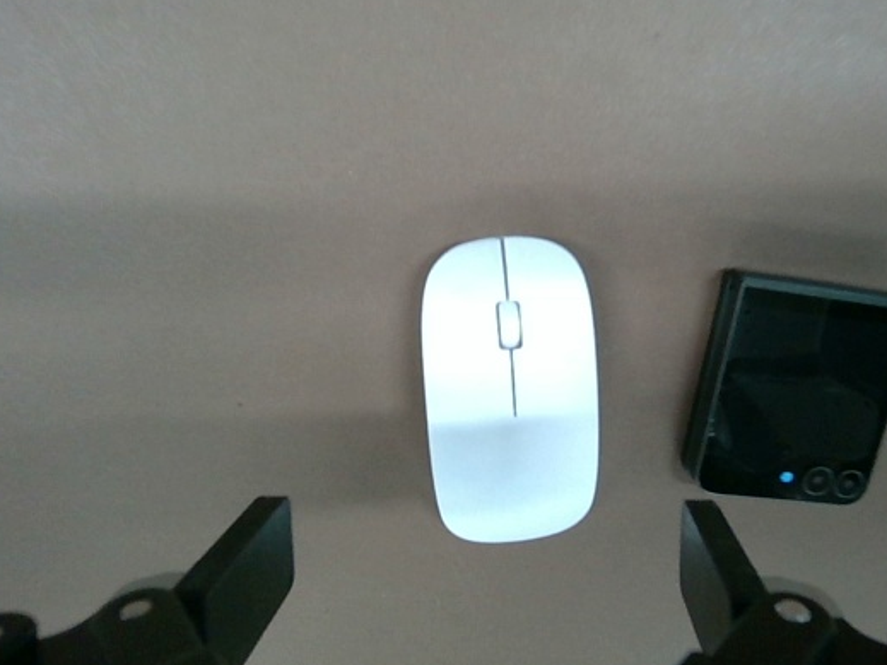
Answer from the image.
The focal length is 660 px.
Scanning the image right to left, which of the mouse at <510, 392> or the phone at <805, 388> would the arm reach last? The mouse
To make the centring error on the phone at <805, 388> worse, should the camera be rotated left or right? Left
